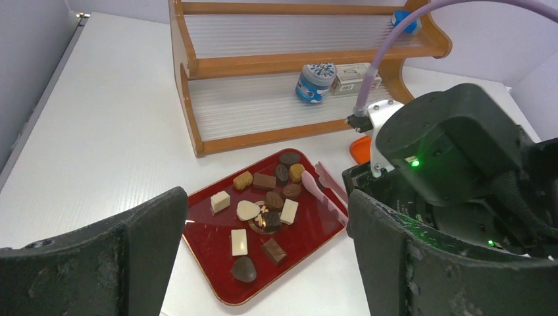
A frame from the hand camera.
1. If the gripper pulled the blue-capped jar seen at (x=318, y=74) sideways toward itself, which way would the blue-capped jar seen at (x=318, y=74) slide, left or right, from the camera's view?
left
2. If the gripper closed right now aiming at the blue-capped jar seen at (x=318, y=74), on which side of the gripper, from the camera's view, would the blue-capped jar seen at (x=318, y=74) be left behind, left or right?
right
